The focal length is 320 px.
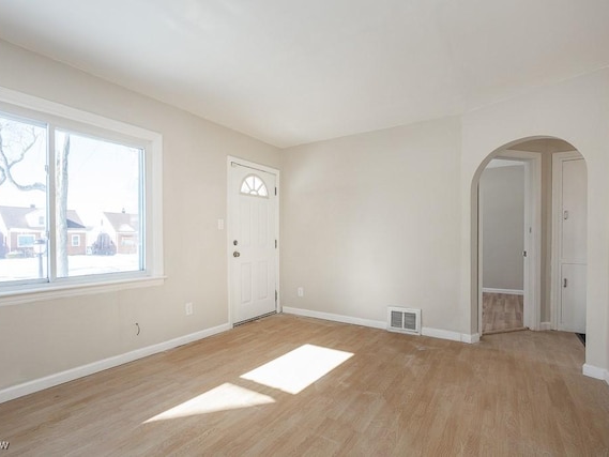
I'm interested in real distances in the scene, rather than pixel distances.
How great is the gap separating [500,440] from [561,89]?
2910 millimetres

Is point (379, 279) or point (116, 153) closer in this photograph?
point (116, 153)

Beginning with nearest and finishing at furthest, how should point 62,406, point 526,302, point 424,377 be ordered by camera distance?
point 62,406 < point 424,377 < point 526,302

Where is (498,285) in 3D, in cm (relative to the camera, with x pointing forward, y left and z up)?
(674, -397, -117)

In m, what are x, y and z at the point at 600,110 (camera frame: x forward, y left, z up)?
(2.74, -2.44, 0.97)

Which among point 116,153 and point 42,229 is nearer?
point 42,229

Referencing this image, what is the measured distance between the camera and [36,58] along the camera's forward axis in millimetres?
2385

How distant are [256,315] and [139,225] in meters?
2.08

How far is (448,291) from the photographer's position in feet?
12.2

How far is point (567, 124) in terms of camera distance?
2.90m

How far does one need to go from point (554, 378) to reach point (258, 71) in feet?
11.7

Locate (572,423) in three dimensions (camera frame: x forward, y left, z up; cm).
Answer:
(210, -169, -124)

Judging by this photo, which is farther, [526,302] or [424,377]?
[526,302]

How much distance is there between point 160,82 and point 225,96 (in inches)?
23.9

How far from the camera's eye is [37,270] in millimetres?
2471

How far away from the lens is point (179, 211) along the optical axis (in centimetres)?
345

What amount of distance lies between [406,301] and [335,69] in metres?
2.75

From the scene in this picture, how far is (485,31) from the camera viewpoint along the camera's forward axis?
7.23ft

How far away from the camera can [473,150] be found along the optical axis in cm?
353

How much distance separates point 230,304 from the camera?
13.4 feet

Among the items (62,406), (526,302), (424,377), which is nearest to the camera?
(62,406)

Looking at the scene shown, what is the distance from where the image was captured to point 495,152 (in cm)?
347

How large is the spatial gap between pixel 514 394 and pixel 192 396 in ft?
7.91
